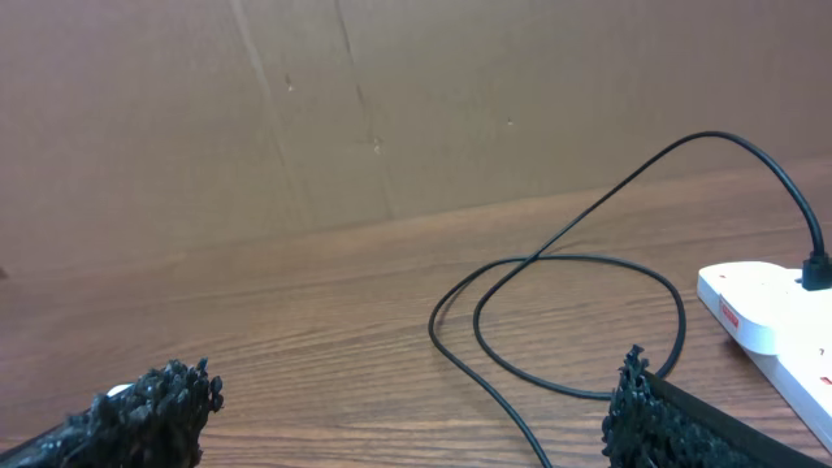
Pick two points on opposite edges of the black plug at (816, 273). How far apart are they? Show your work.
Physical span ~ 2.2 cm
Endpoints: (816, 254), (816, 289)
Apparent span = 289 - 254 = 35 px
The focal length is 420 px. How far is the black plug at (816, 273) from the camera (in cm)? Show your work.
Depth = focal length * physical span / apparent span = 420 * 2.2 / 35 = 26.4 cm
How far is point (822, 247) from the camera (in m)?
0.250
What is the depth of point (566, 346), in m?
0.344
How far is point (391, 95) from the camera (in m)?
0.586
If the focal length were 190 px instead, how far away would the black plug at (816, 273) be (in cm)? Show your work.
Depth = focal length * physical span / apparent span = 190 * 2.2 / 35 = 11.9 cm
